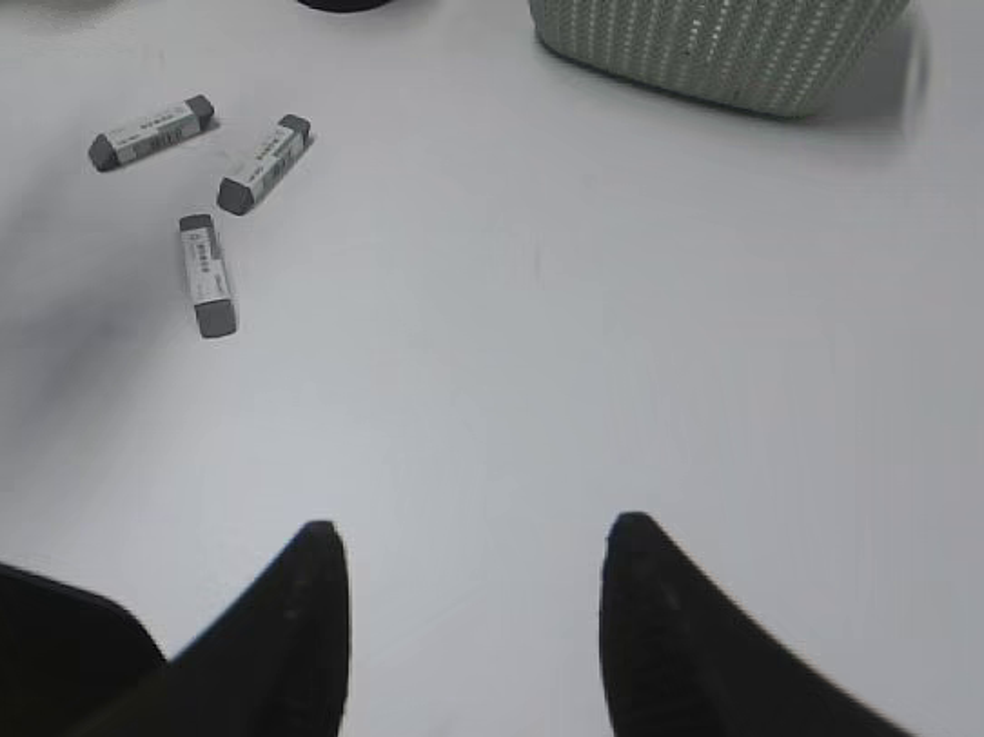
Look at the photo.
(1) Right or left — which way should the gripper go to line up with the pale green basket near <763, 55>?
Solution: right
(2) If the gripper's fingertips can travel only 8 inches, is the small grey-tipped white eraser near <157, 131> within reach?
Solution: No
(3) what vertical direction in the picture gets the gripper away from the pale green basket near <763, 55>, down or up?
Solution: down
